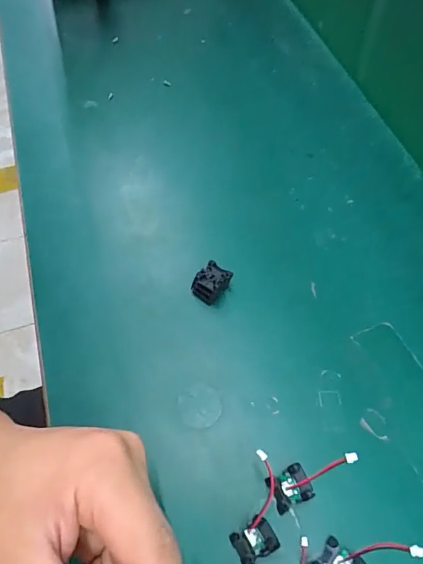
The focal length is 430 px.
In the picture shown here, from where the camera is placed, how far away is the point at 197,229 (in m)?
0.36

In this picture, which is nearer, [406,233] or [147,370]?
[147,370]

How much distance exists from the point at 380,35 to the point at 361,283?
4.774 ft

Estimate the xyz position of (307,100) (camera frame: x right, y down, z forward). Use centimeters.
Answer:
(9.8, -18.6, 43.6)

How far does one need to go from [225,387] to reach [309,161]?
0.719ft

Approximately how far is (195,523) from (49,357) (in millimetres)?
144

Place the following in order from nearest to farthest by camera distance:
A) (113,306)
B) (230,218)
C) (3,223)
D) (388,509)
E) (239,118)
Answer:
(388,509) < (113,306) < (230,218) < (239,118) < (3,223)

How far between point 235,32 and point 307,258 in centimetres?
32.5

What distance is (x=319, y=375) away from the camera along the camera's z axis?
0.29m

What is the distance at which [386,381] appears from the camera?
0.947ft

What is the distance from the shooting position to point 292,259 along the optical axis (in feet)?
1.11

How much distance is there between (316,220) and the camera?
0.36m

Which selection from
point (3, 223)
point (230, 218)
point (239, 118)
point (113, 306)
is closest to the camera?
point (113, 306)

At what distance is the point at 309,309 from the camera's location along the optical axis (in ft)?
1.04

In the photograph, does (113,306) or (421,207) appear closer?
(113,306)

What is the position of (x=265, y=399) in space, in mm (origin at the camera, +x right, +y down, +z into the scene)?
(36, 79, 284)

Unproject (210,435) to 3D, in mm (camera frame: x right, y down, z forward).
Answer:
(-1, 99, 275)

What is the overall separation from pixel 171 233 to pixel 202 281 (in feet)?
0.23

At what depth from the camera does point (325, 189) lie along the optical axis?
0.37 m

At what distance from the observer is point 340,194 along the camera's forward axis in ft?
1.21

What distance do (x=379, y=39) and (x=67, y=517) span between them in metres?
1.70

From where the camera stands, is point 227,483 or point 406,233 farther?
point 406,233

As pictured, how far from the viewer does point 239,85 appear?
45.9 centimetres
